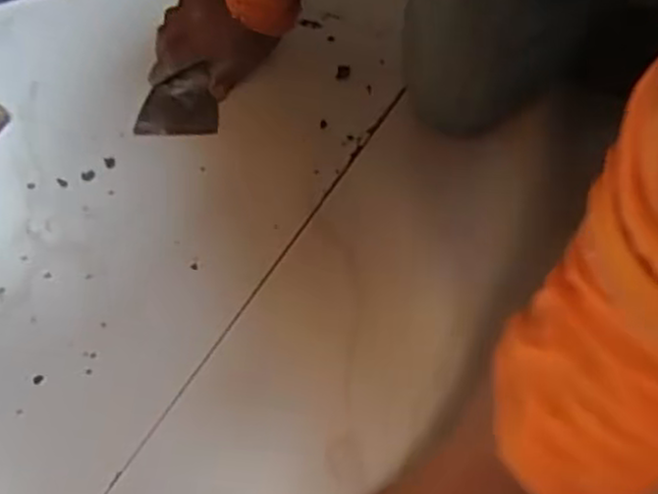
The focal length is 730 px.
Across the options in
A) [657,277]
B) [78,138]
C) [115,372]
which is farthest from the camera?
[78,138]

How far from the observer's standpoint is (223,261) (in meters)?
0.607

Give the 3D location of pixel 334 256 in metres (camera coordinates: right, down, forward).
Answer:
(0.009, 0.010, 0.599)

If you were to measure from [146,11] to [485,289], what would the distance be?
0.538 meters

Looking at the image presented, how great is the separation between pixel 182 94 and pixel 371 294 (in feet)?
0.999

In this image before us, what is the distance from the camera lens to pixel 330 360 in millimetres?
533

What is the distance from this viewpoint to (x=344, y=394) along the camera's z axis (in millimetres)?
509

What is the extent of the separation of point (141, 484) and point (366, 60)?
47.1 centimetres

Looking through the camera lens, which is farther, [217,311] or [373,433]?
[217,311]

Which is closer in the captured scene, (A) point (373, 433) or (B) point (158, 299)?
(A) point (373, 433)

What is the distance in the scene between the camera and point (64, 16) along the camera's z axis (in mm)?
874

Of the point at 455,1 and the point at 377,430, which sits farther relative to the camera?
the point at 455,1

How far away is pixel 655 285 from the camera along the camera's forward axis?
19.6 centimetres

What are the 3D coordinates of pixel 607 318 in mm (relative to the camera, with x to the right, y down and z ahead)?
(90, 23, 220)

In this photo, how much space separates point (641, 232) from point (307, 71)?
1.988 feet

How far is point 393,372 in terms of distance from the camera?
0.517 m

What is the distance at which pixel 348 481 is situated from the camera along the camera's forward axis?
1.546 ft

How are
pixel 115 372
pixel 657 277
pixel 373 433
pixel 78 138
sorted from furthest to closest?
pixel 78 138, pixel 115 372, pixel 373 433, pixel 657 277

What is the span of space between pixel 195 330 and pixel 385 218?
176 millimetres

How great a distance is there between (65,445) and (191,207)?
21.8 centimetres

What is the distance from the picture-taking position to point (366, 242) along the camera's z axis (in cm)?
60.6

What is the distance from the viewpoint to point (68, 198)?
2.222 feet

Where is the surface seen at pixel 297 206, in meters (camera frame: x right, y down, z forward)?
(-0.021, -0.032, 0.639)
